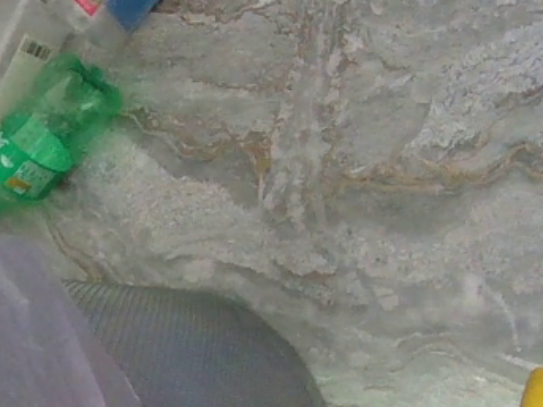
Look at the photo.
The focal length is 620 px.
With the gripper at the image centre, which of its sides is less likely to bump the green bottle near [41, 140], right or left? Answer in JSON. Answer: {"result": "right"}
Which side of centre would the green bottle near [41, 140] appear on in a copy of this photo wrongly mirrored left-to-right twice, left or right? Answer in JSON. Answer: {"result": "left"}
